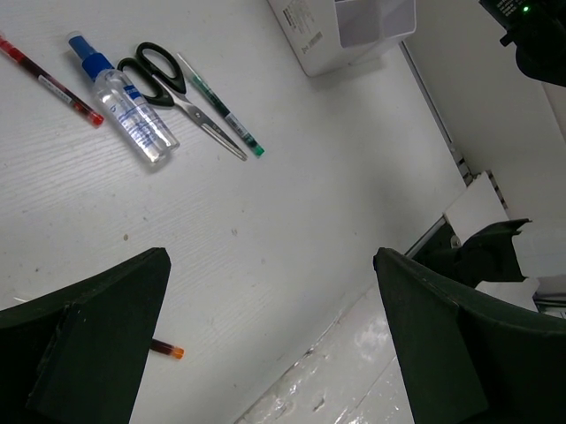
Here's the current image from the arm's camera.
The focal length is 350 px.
1. How far does the green pen seen at column 193, row 77 sit from the gripper fingertips? A rough figure will do.
300mm
2. Is the bottle seen at column 150, row 136 less than 600mm from the gripper's fingertips? (yes/no)
Yes
